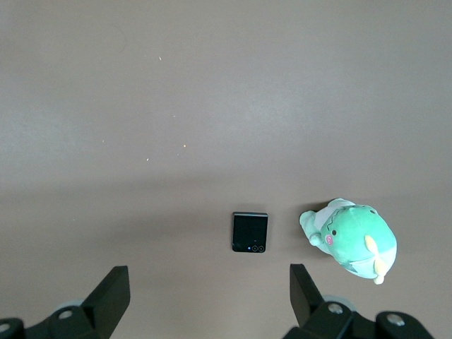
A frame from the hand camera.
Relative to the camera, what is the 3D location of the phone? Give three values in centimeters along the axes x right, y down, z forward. [4.4, 11.4, 56.9]
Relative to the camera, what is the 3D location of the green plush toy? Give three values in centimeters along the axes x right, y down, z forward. [18.0, 8.9, 40.9]
